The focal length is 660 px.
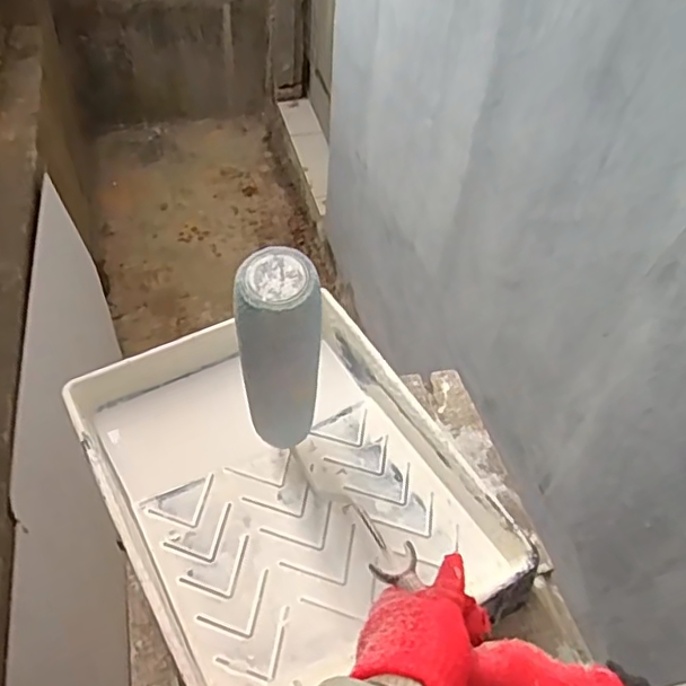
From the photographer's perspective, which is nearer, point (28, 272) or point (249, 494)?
point (249, 494)

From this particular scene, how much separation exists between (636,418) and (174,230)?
6.556 feet

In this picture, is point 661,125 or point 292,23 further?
point 292,23

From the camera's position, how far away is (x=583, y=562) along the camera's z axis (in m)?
1.02

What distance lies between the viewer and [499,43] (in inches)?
40.55

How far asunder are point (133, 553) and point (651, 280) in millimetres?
629

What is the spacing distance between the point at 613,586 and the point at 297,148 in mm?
2153

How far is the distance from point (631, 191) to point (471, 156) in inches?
16.86

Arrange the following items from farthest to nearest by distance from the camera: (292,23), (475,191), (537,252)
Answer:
(292,23) > (475,191) > (537,252)

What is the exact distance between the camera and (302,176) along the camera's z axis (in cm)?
261.0

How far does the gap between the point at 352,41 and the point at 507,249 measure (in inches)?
33.94

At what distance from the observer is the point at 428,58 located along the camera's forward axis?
4.196 feet

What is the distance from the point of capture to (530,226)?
100.3 centimetres

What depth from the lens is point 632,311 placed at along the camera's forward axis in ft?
2.67

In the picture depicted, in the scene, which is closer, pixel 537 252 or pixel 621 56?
pixel 621 56

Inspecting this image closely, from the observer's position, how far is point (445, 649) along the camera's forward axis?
1.188 ft

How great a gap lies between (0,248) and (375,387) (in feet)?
3.81

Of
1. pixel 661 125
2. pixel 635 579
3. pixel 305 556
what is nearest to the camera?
pixel 305 556

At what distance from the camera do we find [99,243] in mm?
2380

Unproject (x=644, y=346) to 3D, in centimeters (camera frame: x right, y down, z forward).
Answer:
(35.8, 0.6, 80.5)

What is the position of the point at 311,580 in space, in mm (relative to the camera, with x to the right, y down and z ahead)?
(-26, 194, 530)

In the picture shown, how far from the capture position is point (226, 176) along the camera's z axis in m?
2.74

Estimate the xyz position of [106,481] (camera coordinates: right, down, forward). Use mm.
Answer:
(-198, 116, 538)
